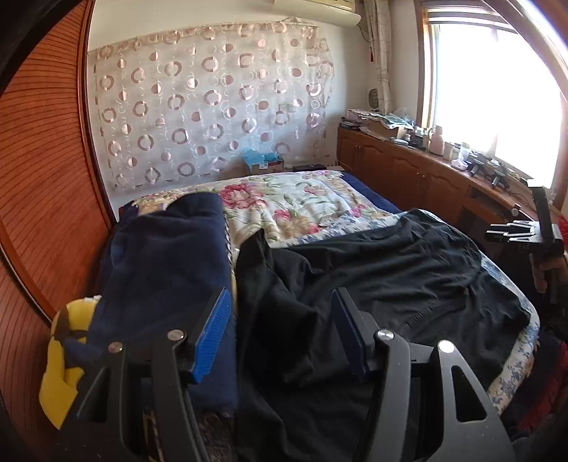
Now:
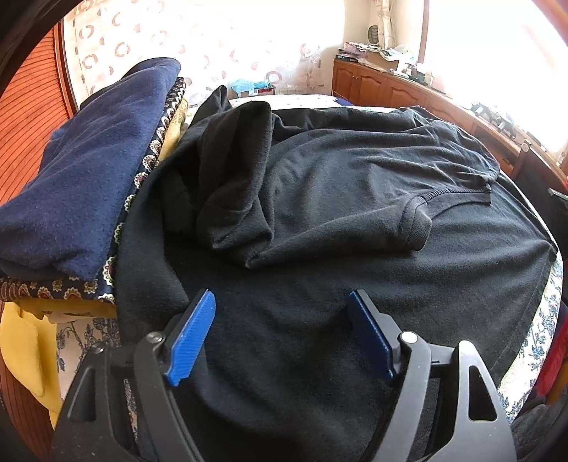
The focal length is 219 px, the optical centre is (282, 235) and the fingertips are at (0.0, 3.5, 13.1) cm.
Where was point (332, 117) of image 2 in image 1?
[347, 256]
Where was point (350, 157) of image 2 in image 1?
[359, 295]
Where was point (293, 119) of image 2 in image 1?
[318, 260]
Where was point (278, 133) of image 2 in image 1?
[308, 277]
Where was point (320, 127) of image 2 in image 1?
[338, 266]
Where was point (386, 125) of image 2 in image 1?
[388, 250]
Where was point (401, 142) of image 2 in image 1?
[398, 267]
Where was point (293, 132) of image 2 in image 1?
[318, 275]
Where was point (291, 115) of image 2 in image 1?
[316, 255]
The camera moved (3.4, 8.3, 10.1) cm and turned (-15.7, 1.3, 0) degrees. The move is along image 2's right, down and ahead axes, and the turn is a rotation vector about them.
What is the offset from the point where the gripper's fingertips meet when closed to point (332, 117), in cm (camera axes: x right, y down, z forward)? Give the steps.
Same point in image 1: (347, 256)
Lens distortion: too large to triangulate
Depth ≈ 23.4 cm
Right of the camera ≈ 6.1 cm
Down from the camera ≈ -14.5 cm
From the fingertips = (right, down, depth) - fingertips = (6.1, -14.5, 23.4) - (0.0, 3.5, 13.1) = (6.1, -18.0, 10.3) cm
If I closed now, would that point be between the fingertips? no
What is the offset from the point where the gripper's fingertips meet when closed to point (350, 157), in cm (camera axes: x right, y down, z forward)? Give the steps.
Same point in image 1: (359, 295)
Lens distortion: too large to triangulate
Depth ≈ 20.3 cm
Right of the camera ≈ 6.8 cm
Down from the camera ≈ -7.9 cm
From the fingertips = (right, down, depth) - fingertips = (6.8, -7.9, 20.3) - (0.0, 3.5, 13.1) = (6.8, -11.4, 7.2) cm
If I closed now, would that point be between the fingertips? no
